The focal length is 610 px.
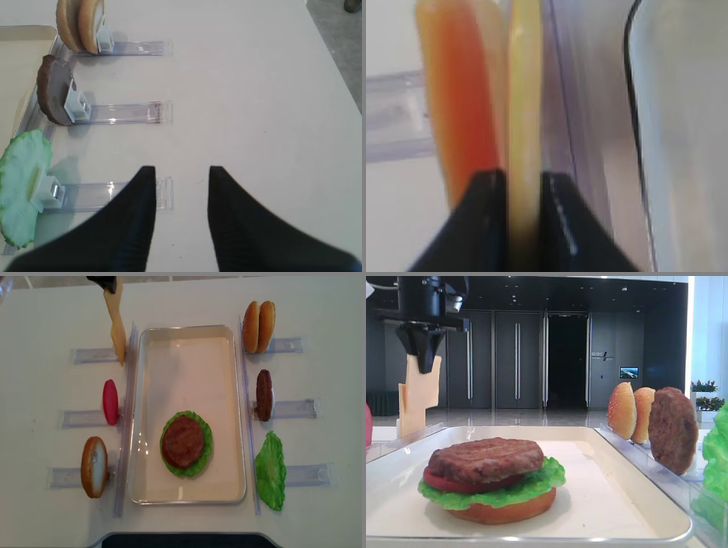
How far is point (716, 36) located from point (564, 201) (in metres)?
0.148

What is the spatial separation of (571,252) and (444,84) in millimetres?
67

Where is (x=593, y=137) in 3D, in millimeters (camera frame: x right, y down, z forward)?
(18, 0, 243)

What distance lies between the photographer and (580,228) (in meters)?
0.096

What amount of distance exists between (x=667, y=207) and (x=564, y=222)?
157 millimetres

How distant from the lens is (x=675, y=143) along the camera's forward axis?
24.2cm

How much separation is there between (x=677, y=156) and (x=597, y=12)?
0.208 ft

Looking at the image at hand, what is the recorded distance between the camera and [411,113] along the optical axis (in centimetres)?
25.0

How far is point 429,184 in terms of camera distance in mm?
258

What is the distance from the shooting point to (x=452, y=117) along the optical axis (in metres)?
0.146

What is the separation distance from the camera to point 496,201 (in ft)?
0.342

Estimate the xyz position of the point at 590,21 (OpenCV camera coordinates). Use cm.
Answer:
(1.7, -4.3, 23.2)

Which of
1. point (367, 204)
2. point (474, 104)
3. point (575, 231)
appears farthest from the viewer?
point (367, 204)

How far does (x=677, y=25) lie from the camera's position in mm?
231

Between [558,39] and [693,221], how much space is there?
0.289 ft

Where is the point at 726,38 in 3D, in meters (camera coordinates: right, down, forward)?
(0.067, -0.037, 0.231)

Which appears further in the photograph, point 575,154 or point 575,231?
point 575,154

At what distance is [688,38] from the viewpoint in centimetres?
23.2

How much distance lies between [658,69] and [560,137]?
0.046m

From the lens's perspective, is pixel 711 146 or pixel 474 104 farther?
pixel 711 146

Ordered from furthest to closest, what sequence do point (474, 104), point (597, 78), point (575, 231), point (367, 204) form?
point (367, 204) > point (597, 78) > point (474, 104) > point (575, 231)

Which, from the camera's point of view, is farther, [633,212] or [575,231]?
[633,212]

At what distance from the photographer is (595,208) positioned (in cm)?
25.1
